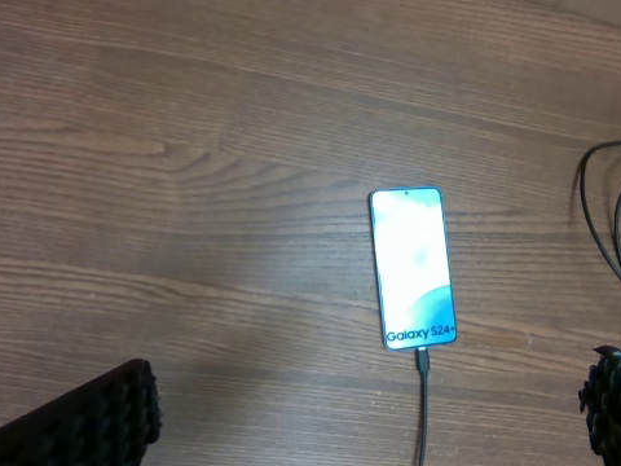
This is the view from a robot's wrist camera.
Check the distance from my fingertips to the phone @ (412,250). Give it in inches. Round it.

13

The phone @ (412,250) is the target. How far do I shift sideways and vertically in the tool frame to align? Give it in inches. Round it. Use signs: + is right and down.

[2, 5]

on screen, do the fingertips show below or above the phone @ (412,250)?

below

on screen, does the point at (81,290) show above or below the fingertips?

above

